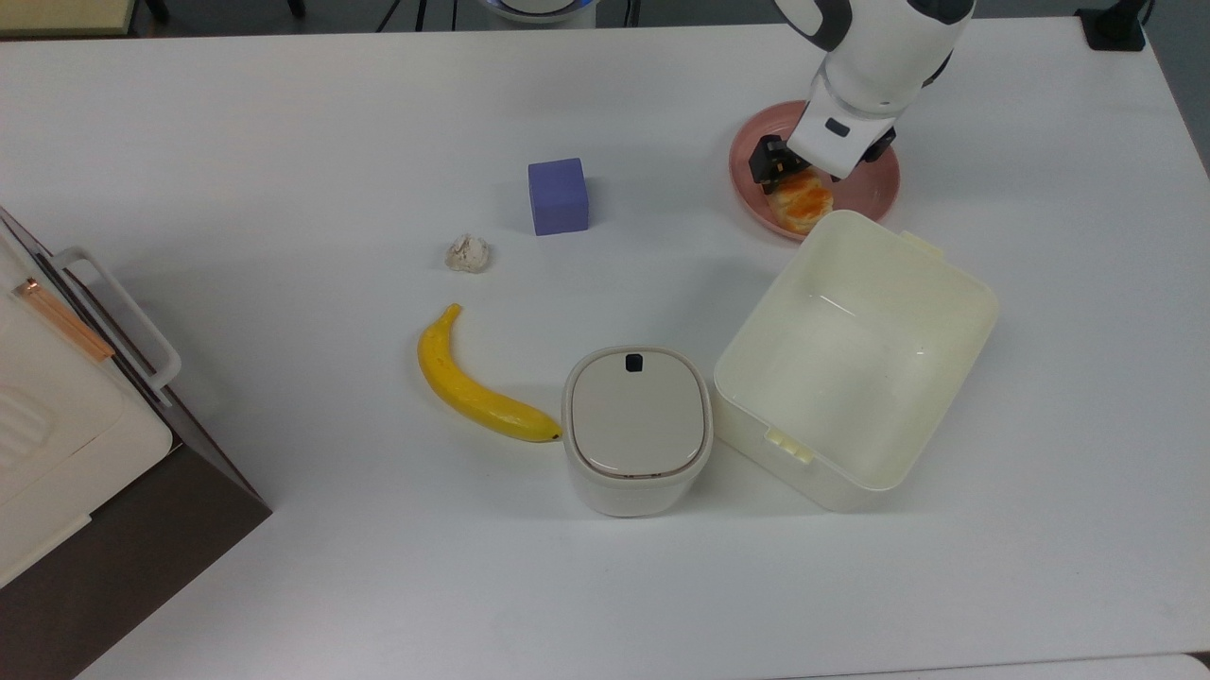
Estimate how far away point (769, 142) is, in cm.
86.3
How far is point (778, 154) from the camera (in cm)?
86.2
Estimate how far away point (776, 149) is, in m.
0.862
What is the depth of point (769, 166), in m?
0.879
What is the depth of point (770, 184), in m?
0.935
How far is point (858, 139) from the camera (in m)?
0.754
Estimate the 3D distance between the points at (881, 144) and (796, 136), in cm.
17.2
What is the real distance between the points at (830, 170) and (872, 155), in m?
0.173
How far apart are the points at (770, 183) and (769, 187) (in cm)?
1.1
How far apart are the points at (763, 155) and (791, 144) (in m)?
0.111
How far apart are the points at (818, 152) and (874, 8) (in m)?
0.139
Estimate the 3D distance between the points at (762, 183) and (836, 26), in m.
0.263
